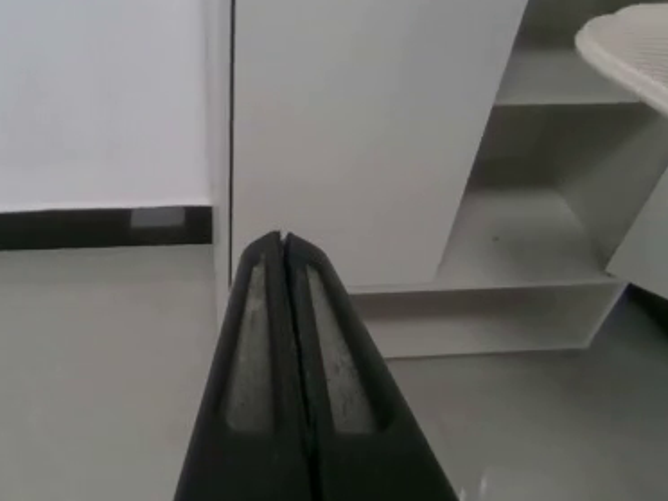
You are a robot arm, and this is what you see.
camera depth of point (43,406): 63.2 cm.
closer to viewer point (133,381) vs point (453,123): Point (453,123).
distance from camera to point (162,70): 69.9 cm.
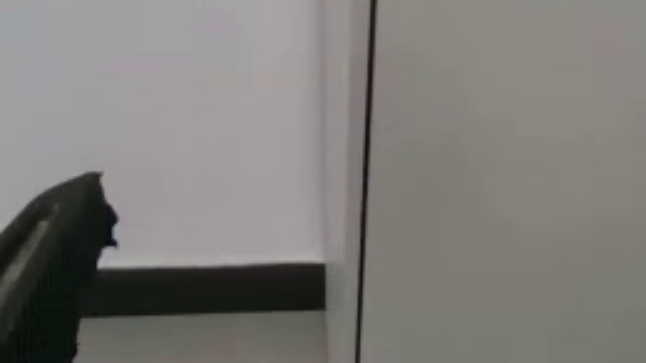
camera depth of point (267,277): 81.0 cm.
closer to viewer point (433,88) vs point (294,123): Point (433,88).
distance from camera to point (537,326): 51.5 cm.
